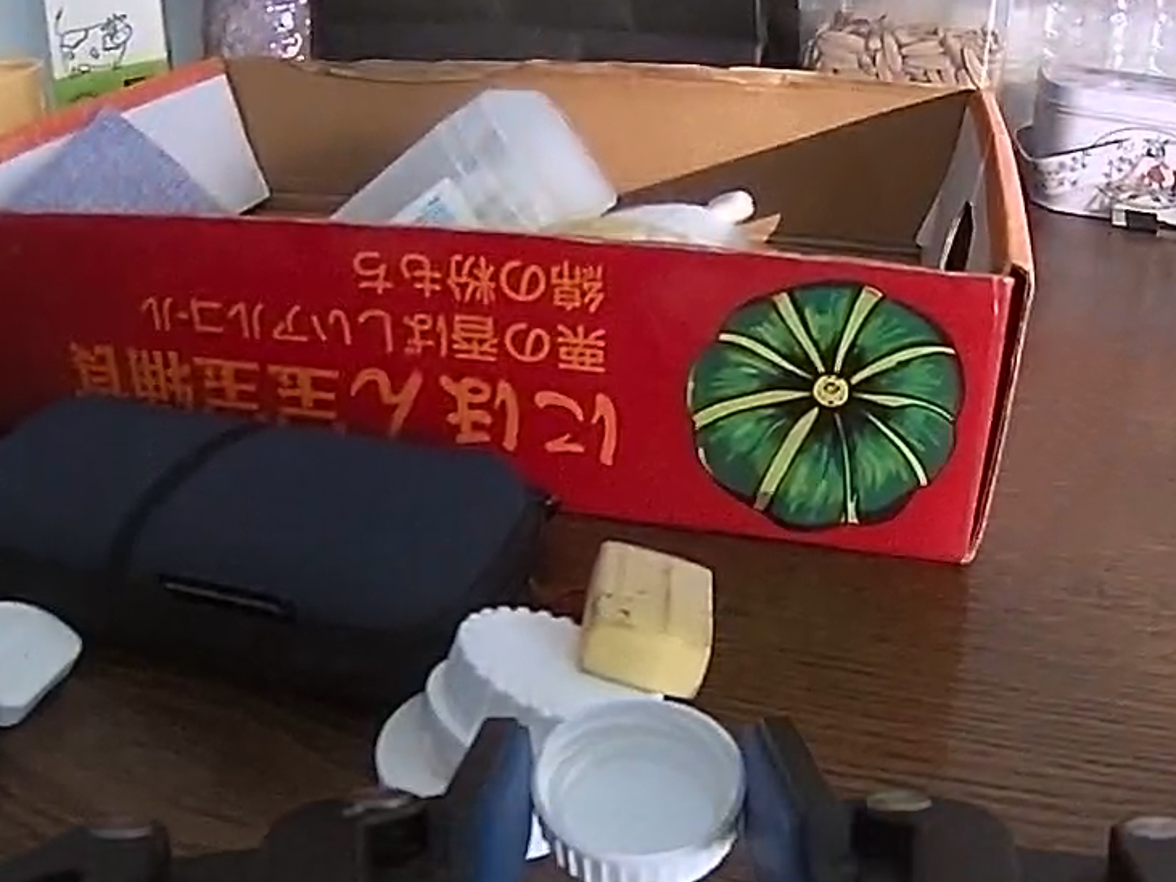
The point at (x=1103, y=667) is 0 centimetres above the work surface.
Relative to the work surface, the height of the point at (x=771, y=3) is 8 centimetres.
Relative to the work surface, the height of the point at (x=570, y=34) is 6 centimetres.
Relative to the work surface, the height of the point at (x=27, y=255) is 6 centimetres.
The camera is 15 centimetres above the work surface.
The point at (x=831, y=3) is 8 centimetres above the work surface.
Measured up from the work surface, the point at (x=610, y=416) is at 3 centimetres.
